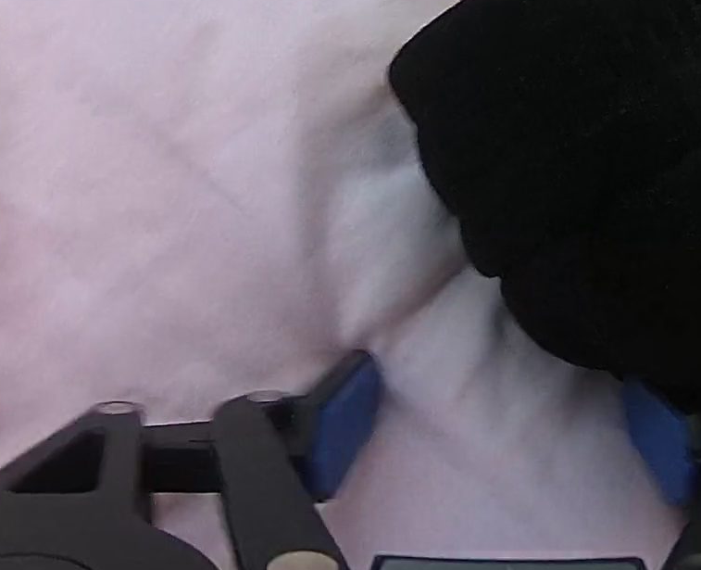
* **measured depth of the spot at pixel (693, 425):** 3.8 in
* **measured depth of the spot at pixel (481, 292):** 6.0 in
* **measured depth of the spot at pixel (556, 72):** 5.0 in
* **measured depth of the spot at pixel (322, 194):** 6.0 in
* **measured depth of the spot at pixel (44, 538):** 2.6 in
